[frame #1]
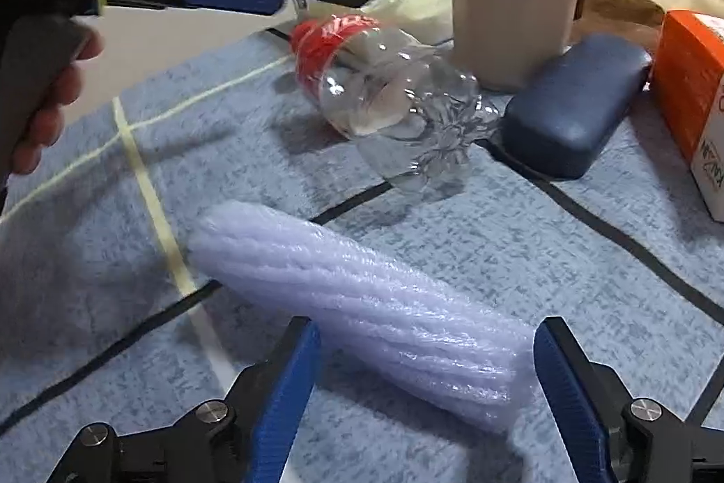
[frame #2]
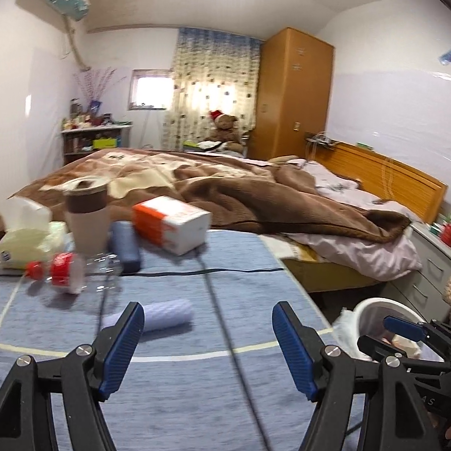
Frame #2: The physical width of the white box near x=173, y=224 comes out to 10.1 cm.
